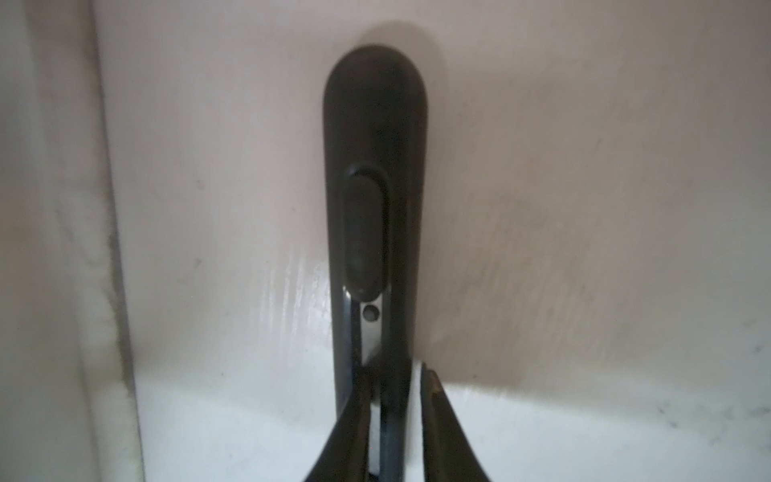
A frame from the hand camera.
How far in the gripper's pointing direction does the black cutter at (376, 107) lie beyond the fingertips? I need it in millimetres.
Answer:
10
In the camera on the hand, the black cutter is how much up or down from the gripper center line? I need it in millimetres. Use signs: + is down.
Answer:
-85
